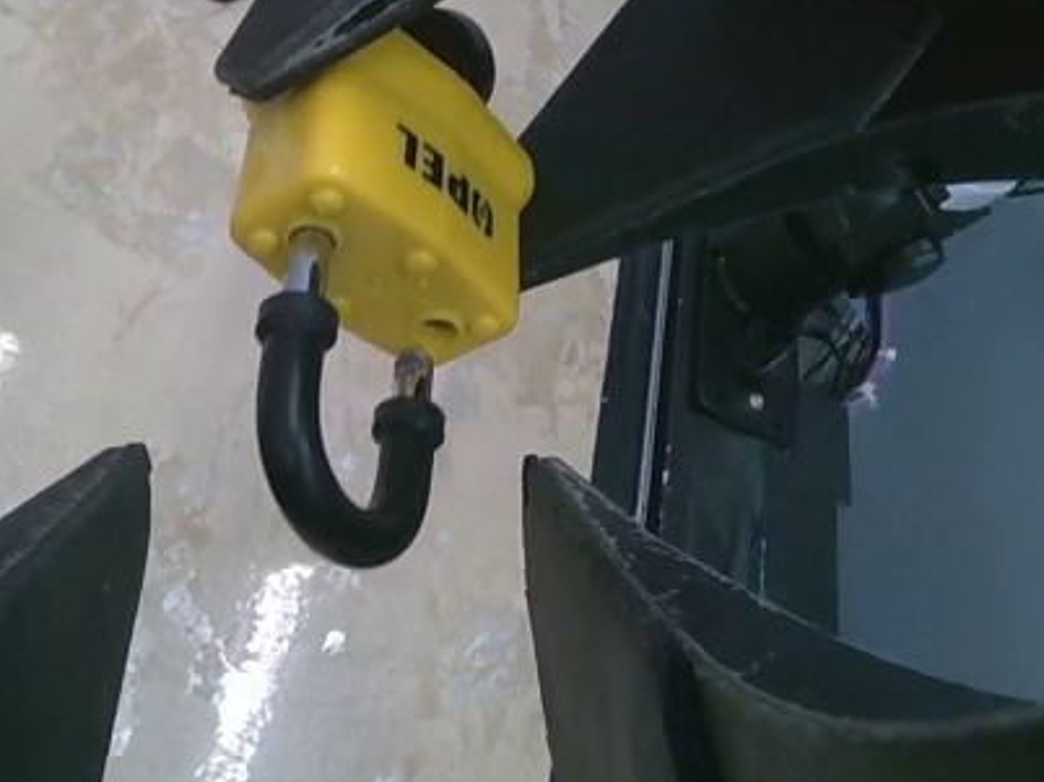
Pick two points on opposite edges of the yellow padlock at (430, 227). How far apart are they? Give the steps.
True size ≈ 4.6 cm
Edges: (276, 102), (518, 299)
Apparent size = sqrt((518 - 276)^2 + (299 - 102)^2) = 312 px
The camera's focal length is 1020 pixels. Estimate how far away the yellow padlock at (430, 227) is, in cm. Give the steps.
Depth = focal length * true size / apparent size = 1020 * 4.6 / 312 = 15.0 cm
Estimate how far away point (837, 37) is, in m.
0.15
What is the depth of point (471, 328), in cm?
15.4
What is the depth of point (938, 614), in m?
0.56
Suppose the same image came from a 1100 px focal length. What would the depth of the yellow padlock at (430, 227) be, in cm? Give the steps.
Depth = focal length * true size / apparent size = 1100 * 4.6 / 312 = 16.2 cm
